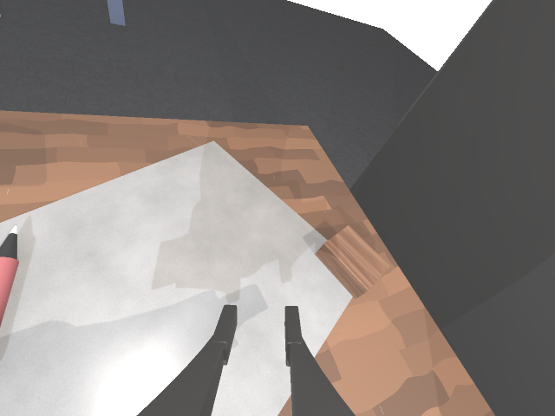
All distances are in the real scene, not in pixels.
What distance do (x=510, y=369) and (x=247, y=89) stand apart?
1.995m

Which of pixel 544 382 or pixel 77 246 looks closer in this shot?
pixel 77 246

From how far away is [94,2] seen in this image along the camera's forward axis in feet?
6.688

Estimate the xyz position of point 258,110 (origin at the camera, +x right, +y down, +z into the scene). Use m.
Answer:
(-0.130, -0.681, 1.789)

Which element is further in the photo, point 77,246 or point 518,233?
point 518,233

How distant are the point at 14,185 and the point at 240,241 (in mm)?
175

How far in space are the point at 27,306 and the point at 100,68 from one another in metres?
1.884

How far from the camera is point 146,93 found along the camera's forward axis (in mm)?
1529

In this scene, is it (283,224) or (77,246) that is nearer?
(77,246)

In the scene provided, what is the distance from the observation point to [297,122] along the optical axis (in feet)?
6.052

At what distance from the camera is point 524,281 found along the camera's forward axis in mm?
336

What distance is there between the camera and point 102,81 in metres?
1.474

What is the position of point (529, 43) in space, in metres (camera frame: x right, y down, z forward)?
(0.303, -0.198, 0.308)

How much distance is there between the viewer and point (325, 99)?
2232 millimetres

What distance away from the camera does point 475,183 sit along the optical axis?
0.374 metres

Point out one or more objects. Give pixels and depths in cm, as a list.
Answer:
- block [352, 261]: 22.0 cm

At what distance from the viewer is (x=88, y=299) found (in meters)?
0.162

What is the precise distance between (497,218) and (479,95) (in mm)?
174
